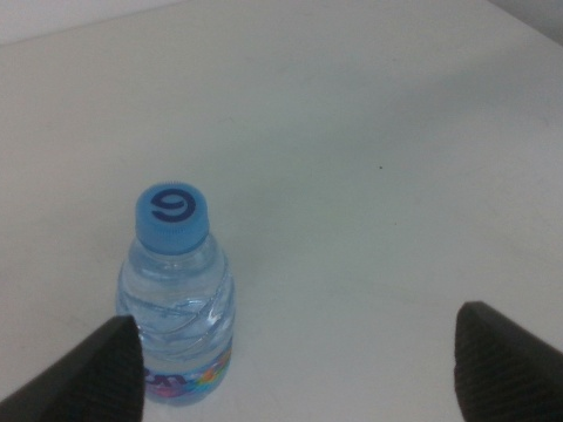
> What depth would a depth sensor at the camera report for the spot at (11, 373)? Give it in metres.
Approximately 0.346 m.
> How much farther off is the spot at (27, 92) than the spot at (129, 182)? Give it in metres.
Estimated 0.075 m.
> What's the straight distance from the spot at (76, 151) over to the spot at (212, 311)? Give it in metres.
I'd say 0.269 m.
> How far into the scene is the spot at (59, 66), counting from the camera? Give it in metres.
About 0.582 m from the camera.
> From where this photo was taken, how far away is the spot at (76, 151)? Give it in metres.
Roughly 0.493 m from the viewpoint.
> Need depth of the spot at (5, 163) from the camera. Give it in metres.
Estimated at 0.474 m.
